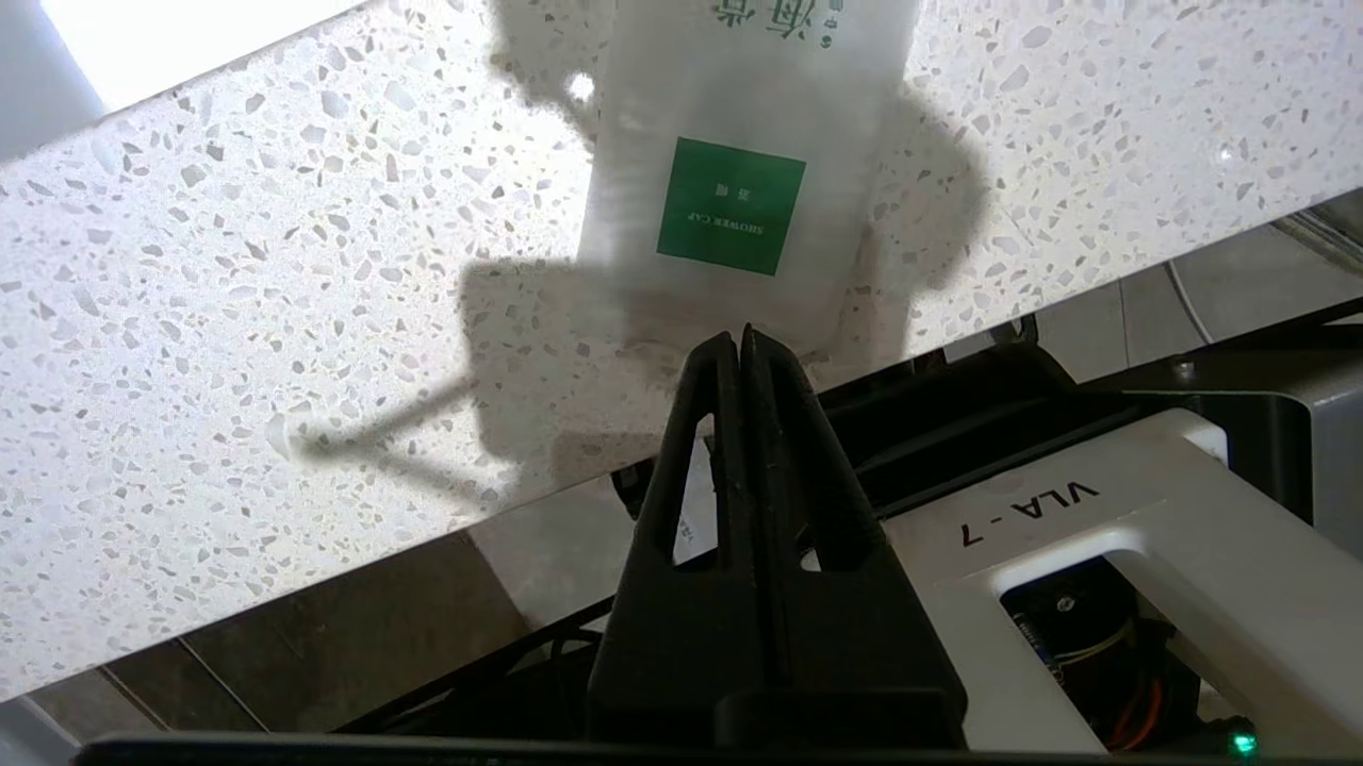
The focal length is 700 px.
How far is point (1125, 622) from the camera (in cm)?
36.0
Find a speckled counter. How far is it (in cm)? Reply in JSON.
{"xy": [267, 320], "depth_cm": 17.3}
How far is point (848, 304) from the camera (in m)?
0.186
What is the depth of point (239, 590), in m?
0.206
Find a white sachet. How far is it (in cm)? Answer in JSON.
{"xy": [736, 203], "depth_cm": 16.0}
